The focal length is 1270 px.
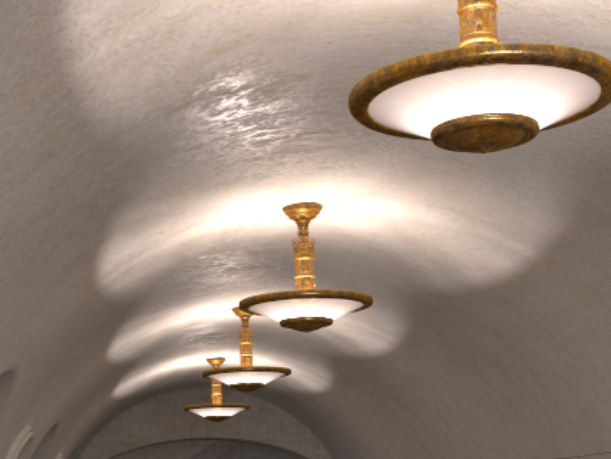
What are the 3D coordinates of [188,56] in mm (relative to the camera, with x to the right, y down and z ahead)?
(-527, -772, 5773)

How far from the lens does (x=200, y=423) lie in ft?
76.9

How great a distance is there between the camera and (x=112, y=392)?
1825 cm

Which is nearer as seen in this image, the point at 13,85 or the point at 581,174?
the point at 13,85

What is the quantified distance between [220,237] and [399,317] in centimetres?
332

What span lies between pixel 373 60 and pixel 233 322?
9.08 metres

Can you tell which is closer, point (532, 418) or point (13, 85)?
point (13, 85)

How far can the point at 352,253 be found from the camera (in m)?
11.2

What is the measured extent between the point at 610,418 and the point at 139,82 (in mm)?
6118

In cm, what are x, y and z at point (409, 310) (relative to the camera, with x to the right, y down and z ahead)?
(102, 80, 1259)

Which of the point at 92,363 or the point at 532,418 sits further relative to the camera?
the point at 92,363

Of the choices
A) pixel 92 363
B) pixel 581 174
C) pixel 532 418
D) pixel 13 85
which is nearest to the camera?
pixel 13 85

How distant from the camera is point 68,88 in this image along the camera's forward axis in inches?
205

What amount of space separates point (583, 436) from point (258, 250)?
3.29m

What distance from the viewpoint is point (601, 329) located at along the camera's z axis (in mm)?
9616

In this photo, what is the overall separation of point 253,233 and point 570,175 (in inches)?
130

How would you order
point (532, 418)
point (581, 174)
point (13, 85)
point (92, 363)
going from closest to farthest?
point (13, 85)
point (581, 174)
point (532, 418)
point (92, 363)

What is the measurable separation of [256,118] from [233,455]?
1937 centimetres

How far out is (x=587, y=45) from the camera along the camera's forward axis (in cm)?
620

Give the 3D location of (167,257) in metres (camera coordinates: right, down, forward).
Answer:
(-1.12, 0.23, 10.29)

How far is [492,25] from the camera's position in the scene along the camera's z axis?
487 cm

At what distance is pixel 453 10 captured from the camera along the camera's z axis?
6007mm

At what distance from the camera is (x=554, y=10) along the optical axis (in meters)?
5.93
